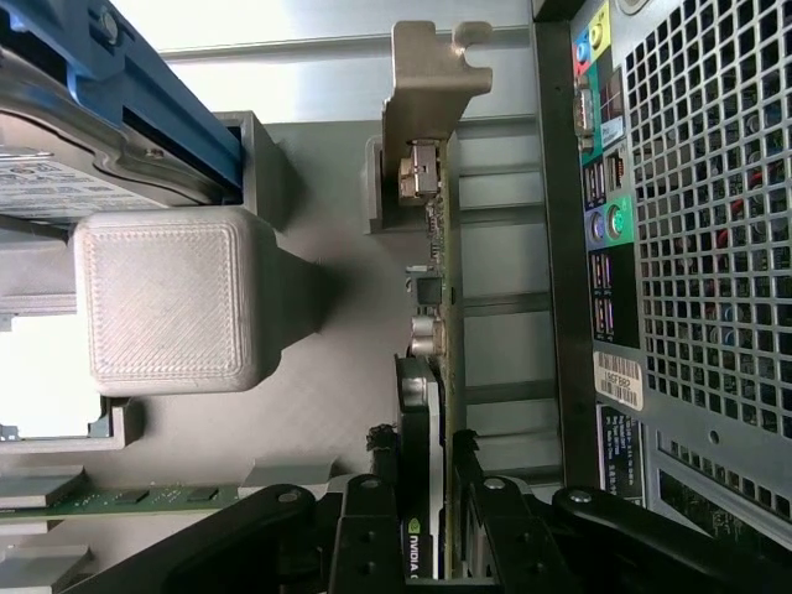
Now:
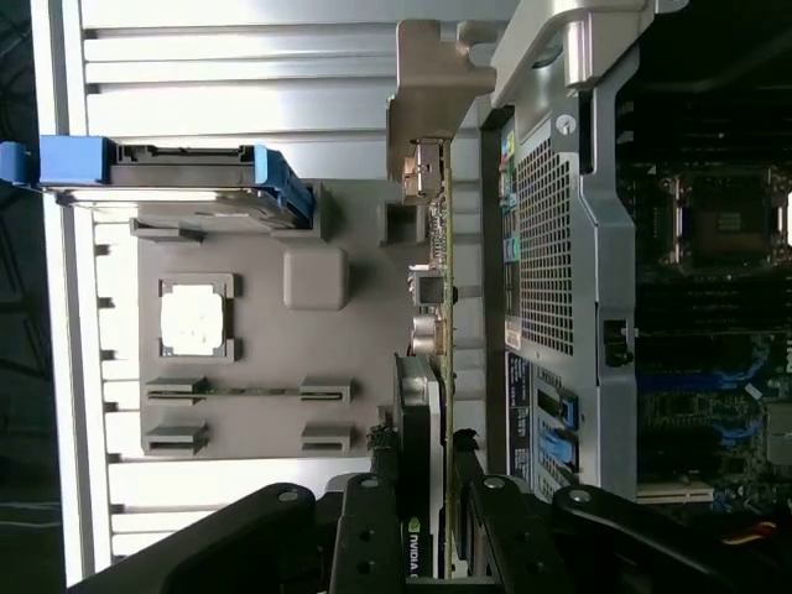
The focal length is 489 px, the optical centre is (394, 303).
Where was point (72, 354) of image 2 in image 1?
out of view
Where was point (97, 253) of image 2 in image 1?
out of view
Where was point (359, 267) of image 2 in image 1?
[335, 272]
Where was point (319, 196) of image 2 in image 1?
[255, 145]
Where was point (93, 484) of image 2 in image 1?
out of view
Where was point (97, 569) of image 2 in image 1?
out of view
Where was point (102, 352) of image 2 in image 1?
out of view
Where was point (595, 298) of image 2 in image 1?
out of view
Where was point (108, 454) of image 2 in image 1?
out of view
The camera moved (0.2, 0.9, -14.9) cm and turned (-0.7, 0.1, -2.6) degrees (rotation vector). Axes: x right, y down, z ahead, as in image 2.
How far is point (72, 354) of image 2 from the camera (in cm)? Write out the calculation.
Same point in image 1: out of view, so can't triangulate
Depth: about 36.7 cm
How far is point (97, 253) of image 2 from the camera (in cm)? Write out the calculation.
Same point in image 1: out of view, so can't triangulate
Depth: about 36.6 cm
